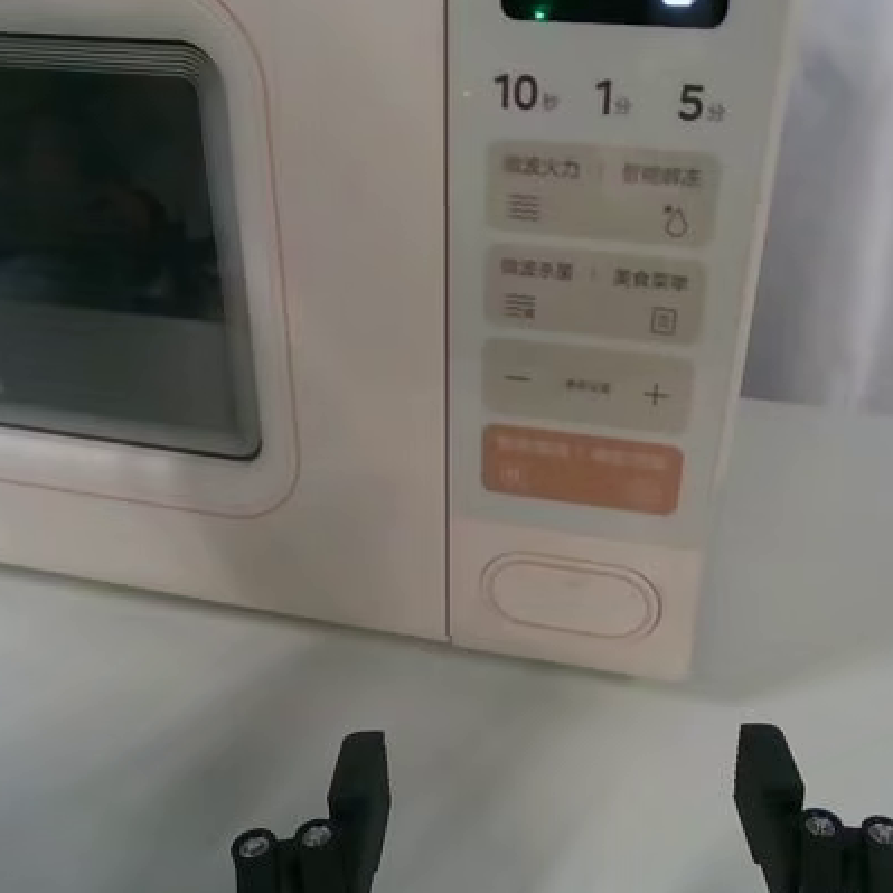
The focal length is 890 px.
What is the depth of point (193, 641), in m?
0.316
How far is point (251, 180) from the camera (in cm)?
24.3
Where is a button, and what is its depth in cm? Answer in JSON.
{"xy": [538, 591], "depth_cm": 28.1}
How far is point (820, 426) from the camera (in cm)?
49.5
